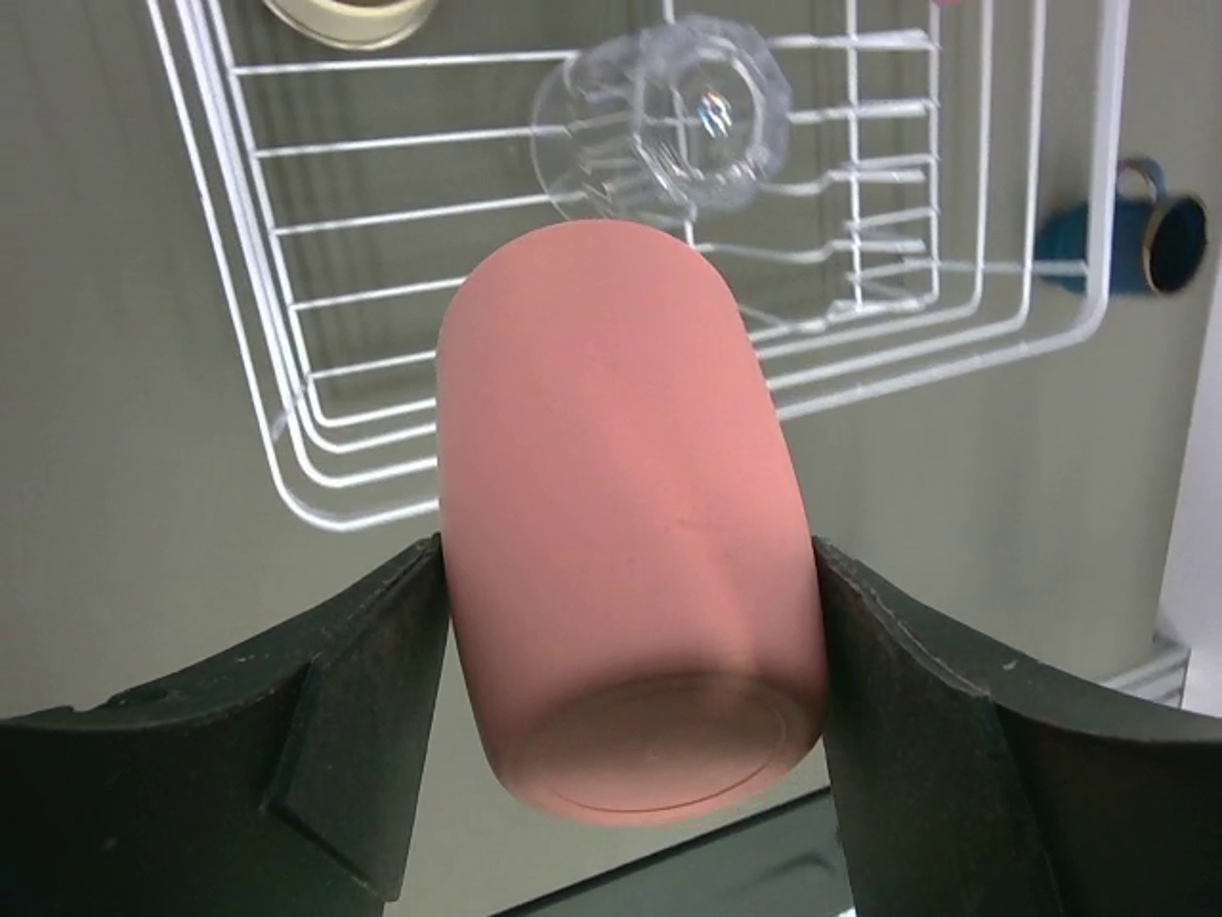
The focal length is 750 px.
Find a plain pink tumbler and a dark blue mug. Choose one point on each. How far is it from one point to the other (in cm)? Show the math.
Plain pink tumbler: pixel (625, 535), depth ≈ 11.0 cm
Dark blue mug: pixel (1159, 239), depth ≈ 47.0 cm
Offset across the image ≈ 37.5 cm
Depth offset = 47.0 − 11.0 = 36.0 cm
Distance = √(offset across the image² + depth offset²) = √(37.5² + 36.0²) = 52.0 cm
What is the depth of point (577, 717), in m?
0.106
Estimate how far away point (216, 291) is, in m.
0.310
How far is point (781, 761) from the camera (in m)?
0.123
